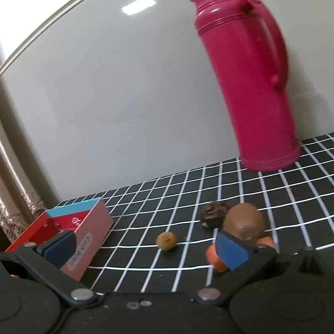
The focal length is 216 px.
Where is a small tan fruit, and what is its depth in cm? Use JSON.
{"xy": [166, 240], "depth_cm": 27.7}
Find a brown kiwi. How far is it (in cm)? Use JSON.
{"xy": [245, 224], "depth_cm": 20.9}
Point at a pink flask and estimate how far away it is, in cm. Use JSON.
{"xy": [246, 81], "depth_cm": 29.8}
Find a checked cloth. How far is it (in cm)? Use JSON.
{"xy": [325, 216], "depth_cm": 19.7}
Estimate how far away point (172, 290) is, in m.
0.219
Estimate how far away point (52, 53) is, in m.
0.507
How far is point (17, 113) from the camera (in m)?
0.650
